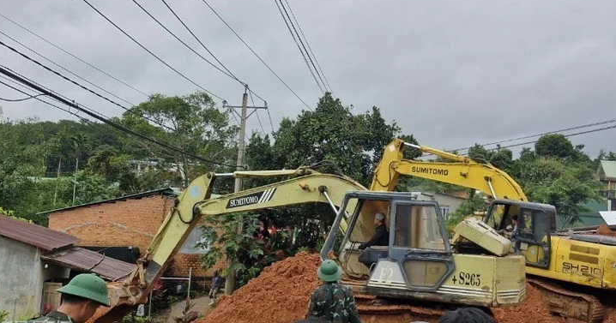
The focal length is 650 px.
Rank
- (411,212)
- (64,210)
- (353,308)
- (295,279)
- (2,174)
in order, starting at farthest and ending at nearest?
1. (2,174)
2. (64,210)
3. (295,279)
4. (411,212)
5. (353,308)

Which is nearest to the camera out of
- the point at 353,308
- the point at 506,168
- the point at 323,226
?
the point at 353,308

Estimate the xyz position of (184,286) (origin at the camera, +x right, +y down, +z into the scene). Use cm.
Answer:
(-375, 382, 2068)

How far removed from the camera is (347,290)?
6.63 m

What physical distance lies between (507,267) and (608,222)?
63.9 feet

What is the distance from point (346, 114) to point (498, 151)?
1858 cm

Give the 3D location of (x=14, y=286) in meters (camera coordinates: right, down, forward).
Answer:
(-6.47, 2.75, 15.39)

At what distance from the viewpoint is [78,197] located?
1253 inches

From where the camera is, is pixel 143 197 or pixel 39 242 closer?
pixel 39 242

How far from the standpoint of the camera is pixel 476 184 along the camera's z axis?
1243cm

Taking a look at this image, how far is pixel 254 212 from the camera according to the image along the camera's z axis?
16380mm

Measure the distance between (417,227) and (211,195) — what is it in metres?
3.95

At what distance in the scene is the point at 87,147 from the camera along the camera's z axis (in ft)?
150

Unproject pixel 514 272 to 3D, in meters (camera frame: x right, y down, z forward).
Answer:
(2.95, 1.60, 9.08)

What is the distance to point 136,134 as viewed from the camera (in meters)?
13.9

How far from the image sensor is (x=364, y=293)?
30.5 ft

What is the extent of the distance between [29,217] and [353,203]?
22.3 meters

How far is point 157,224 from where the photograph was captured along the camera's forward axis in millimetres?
23743

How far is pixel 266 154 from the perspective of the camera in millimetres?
22025

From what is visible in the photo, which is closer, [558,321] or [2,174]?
[558,321]

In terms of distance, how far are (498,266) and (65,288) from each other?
6.84 metres

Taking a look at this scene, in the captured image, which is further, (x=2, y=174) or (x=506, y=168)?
(x=506, y=168)

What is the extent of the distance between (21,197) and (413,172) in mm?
22974
